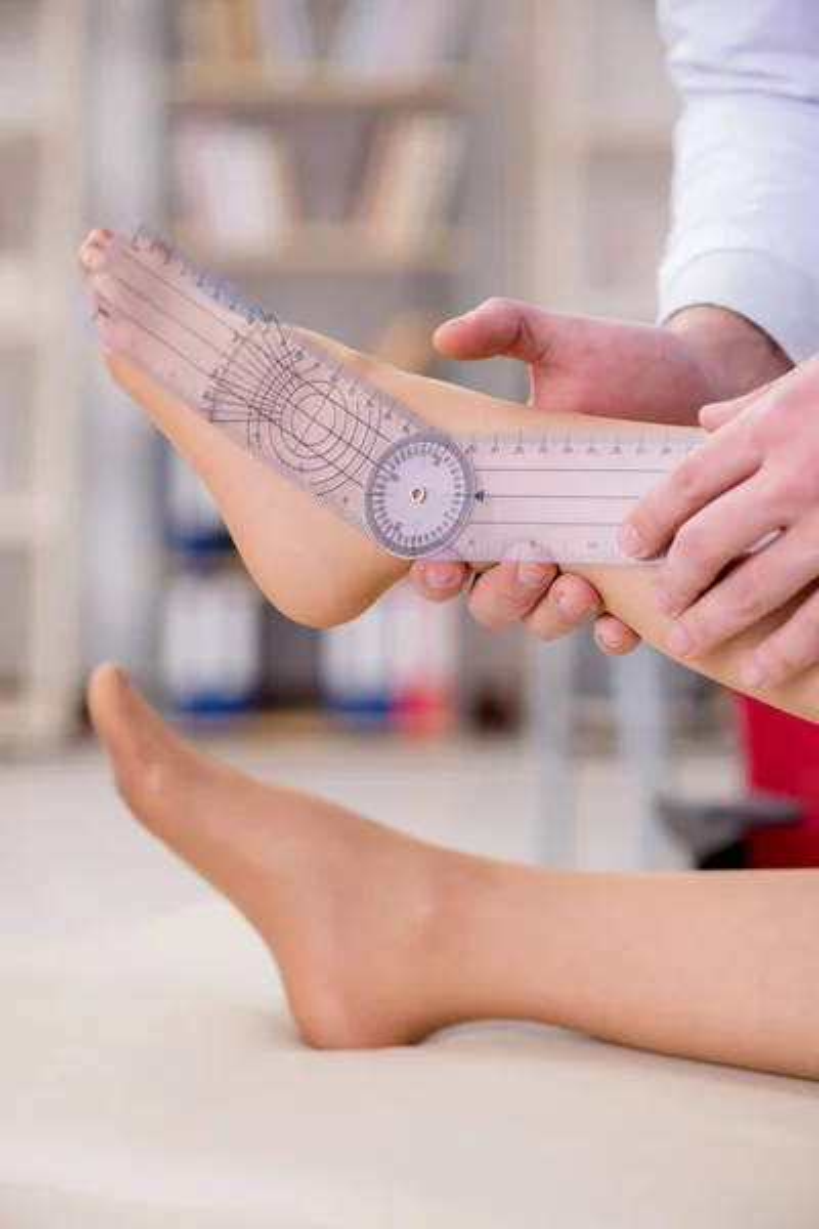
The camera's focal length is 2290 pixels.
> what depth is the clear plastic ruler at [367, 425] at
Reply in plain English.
The clear plastic ruler at [367, 425] sits about 87.5 centimetres away.
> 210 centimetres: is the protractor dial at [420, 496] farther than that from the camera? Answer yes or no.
No
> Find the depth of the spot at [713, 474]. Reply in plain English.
About 76.0 centimetres from the camera.
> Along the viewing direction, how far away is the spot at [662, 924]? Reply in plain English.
Around 80.3 centimetres.
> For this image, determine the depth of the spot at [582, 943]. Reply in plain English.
The spot at [582, 943] sits about 81.0 centimetres away.
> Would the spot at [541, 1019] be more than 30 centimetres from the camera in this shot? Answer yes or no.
Yes
